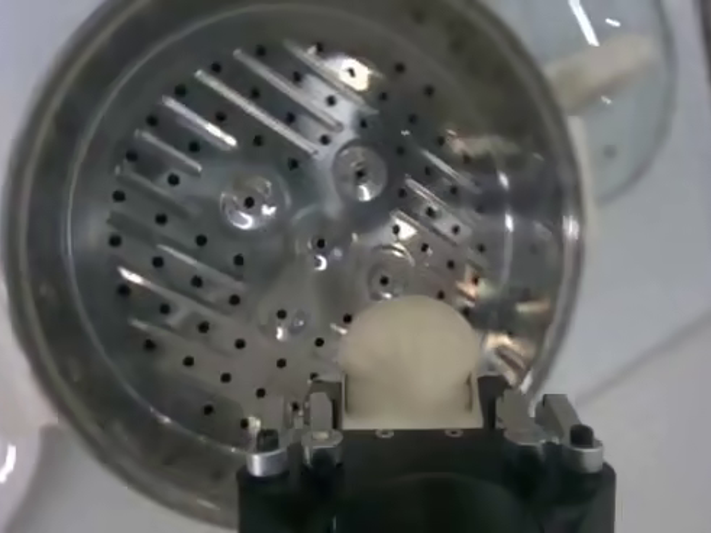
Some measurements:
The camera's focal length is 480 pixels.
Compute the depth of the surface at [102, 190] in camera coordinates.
27 cm
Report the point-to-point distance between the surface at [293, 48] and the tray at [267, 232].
11 cm
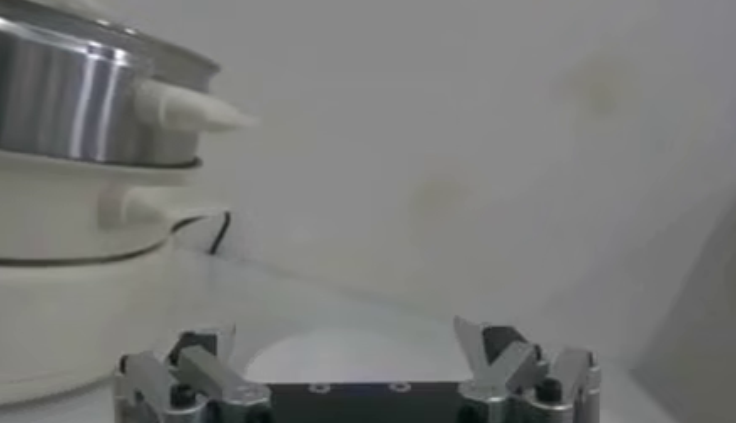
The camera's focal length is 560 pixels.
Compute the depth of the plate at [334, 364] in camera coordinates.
45 cm
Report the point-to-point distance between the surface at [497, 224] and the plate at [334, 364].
33 cm
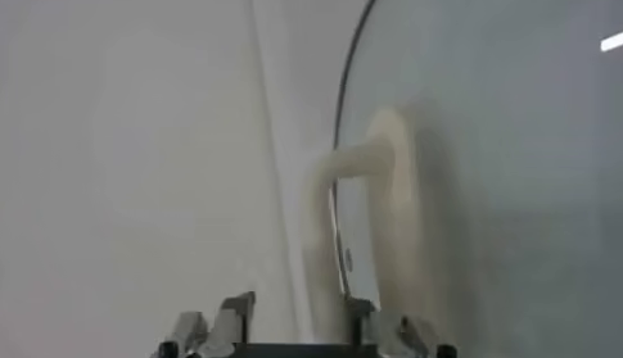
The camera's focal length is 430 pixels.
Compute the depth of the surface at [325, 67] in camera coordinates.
34 cm
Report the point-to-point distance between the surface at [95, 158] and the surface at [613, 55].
50 cm
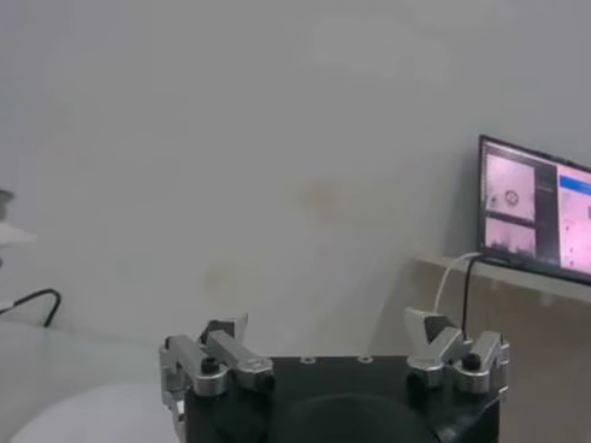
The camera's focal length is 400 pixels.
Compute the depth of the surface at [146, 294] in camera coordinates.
69 cm
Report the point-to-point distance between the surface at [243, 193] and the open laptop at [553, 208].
58 cm
